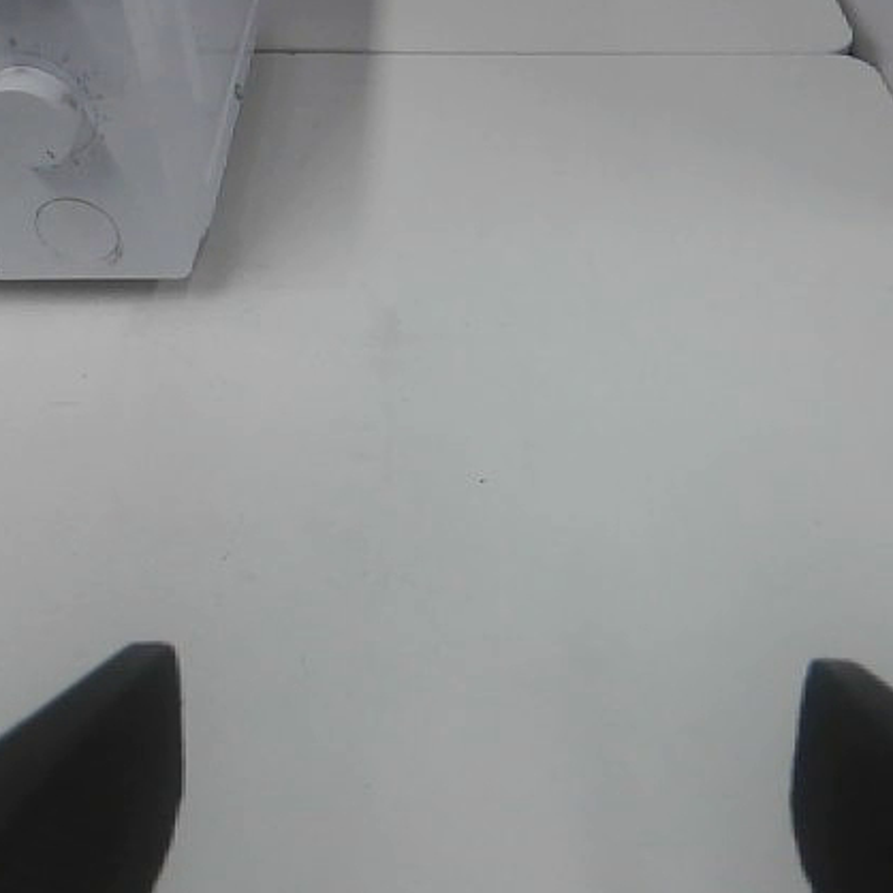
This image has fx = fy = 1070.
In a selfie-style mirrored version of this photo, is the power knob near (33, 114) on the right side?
yes
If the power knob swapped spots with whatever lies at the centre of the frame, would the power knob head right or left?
right
